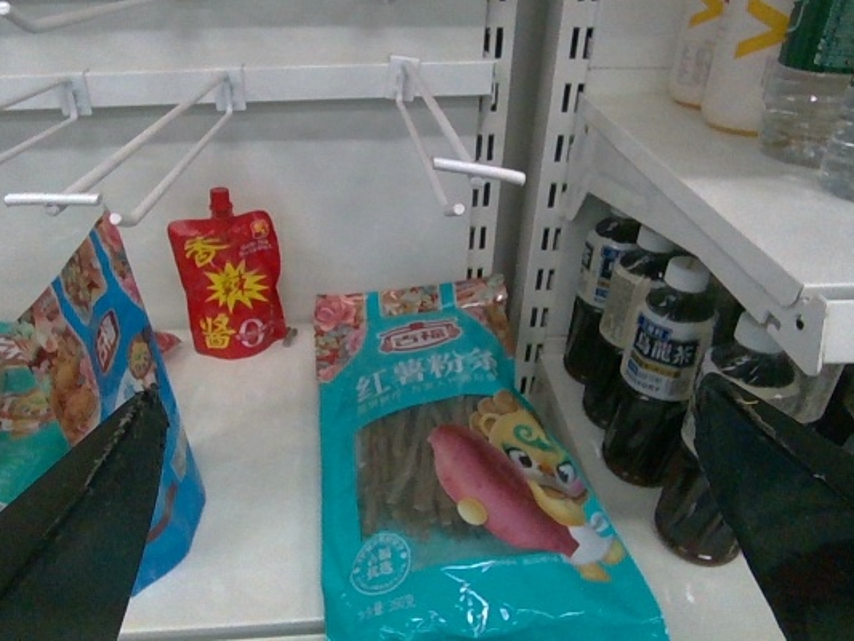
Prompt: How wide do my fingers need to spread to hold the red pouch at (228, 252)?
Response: Somewhere near 9.4 centimeters.

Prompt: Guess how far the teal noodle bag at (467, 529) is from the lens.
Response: It's roughly 41.7 centimeters from the lens.

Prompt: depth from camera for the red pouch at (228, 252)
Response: 60.4 centimeters or so.

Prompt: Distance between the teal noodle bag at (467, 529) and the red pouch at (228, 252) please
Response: Roughly 32.8 centimeters.

